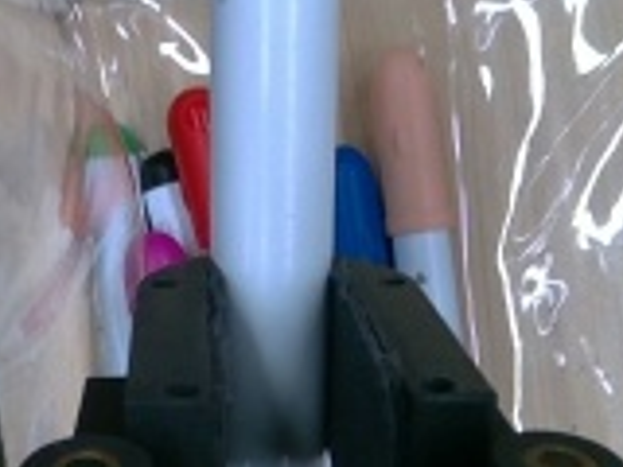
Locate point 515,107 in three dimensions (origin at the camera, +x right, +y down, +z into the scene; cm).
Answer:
(5.3, -3.3, 23.3)

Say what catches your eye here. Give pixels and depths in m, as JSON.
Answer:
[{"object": "loose markers", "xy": [406, 169], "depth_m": 0.221}]

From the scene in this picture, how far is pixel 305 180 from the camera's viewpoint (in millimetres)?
104

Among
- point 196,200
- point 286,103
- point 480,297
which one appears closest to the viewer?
point 286,103

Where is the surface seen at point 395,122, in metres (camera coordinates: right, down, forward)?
(0.021, -0.028, 0.225)

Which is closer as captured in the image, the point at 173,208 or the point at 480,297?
the point at 173,208

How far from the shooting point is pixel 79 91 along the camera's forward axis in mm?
223

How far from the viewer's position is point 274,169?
10.2cm

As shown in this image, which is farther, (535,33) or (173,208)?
(535,33)

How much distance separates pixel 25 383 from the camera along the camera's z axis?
21.7 centimetres

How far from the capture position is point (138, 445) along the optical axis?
0.248 feet

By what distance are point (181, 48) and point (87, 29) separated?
2.6 centimetres

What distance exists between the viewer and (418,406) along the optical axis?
7.7 cm

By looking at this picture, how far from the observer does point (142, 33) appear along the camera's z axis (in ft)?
0.738

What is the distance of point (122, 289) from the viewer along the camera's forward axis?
0.689ft

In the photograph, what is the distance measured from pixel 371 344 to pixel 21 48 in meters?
0.169

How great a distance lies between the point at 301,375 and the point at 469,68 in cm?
14.5

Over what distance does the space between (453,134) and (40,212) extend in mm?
112
